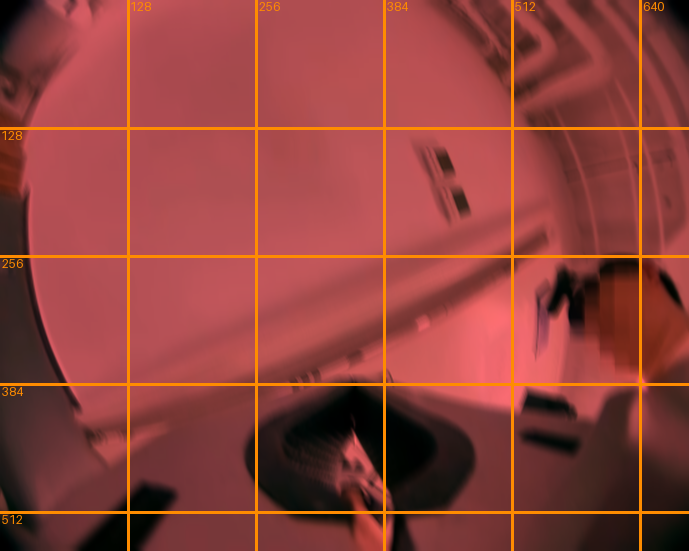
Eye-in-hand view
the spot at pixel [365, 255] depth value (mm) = 412
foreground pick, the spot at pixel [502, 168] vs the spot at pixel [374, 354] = spot at pixel [374, 354]
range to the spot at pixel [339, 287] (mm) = 401
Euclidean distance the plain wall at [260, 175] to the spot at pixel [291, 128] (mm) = 140
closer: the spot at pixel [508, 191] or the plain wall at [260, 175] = plain wall at [260, 175]
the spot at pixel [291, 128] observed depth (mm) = 367
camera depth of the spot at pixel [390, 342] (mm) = 390
